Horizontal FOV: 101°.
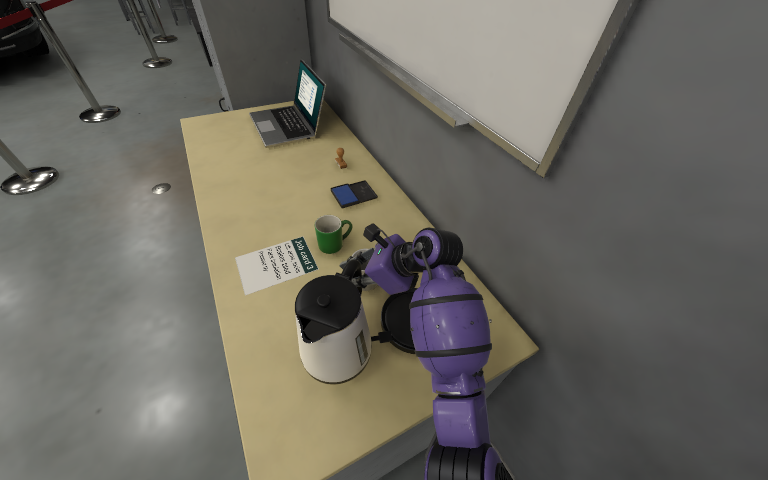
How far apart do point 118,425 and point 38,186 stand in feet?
6.507

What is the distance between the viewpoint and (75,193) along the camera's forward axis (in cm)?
222.7

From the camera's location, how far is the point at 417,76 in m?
0.904

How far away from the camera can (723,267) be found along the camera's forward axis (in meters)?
0.437

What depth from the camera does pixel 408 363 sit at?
75.9 centimetres

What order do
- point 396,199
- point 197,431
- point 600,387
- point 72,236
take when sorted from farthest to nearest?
1. point 72,236
2. point 197,431
3. point 396,199
4. point 600,387

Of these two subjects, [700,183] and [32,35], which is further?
[32,35]

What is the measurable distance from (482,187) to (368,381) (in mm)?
552

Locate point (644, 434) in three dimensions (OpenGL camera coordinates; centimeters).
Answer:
(51.3, -38.3, -62.5)

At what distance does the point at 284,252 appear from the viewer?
97.3 cm

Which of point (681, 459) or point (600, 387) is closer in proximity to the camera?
point (681, 459)

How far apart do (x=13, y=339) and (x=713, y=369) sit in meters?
2.503

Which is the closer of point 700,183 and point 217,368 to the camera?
point 700,183

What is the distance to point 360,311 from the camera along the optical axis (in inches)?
22.57

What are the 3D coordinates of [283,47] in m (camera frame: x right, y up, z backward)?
(-0.503, 0.964, -1.589)

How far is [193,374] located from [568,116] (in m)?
1.698

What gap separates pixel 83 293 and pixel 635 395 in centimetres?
235.5

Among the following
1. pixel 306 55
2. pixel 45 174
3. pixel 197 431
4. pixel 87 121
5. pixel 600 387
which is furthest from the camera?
pixel 87 121

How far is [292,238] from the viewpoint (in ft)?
3.331

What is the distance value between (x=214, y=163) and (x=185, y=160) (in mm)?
1620

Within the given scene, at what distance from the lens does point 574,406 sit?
772 millimetres

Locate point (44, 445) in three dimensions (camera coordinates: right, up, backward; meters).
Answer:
(-1.322, -0.800, -1.236)

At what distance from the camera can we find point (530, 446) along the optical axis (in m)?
0.997
